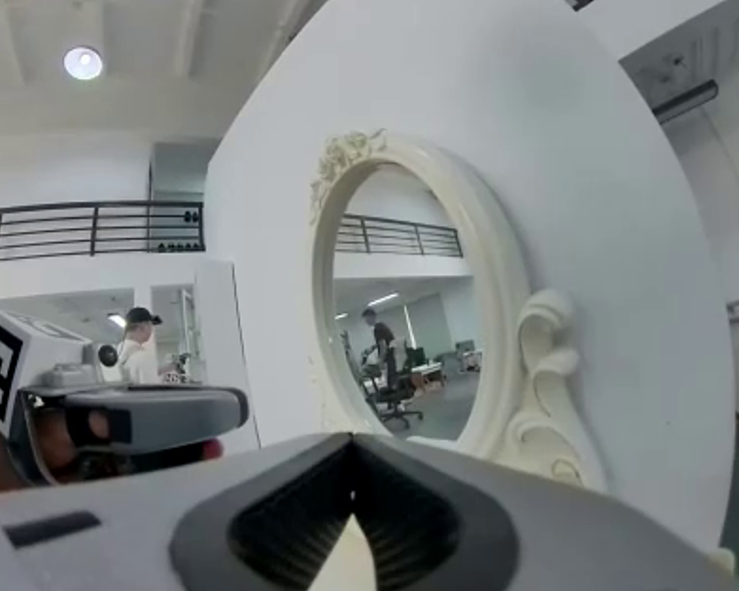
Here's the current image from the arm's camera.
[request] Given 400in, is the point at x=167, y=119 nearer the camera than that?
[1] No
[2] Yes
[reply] 2
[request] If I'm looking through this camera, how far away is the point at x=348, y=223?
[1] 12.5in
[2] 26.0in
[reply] 2
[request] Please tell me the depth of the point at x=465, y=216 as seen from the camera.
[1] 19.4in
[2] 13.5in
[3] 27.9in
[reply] 2
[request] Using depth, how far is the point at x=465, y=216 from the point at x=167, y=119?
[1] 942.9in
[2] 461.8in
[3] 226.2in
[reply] 3
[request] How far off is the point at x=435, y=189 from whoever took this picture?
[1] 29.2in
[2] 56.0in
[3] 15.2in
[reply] 3
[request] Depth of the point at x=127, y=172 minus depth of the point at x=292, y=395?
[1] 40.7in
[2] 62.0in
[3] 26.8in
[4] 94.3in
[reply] 4
